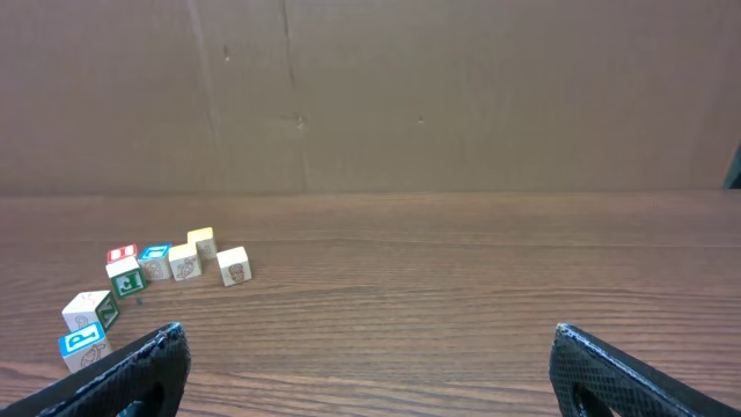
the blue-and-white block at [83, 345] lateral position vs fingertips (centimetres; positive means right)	-23.8
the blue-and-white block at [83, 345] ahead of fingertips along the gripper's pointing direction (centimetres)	16.1
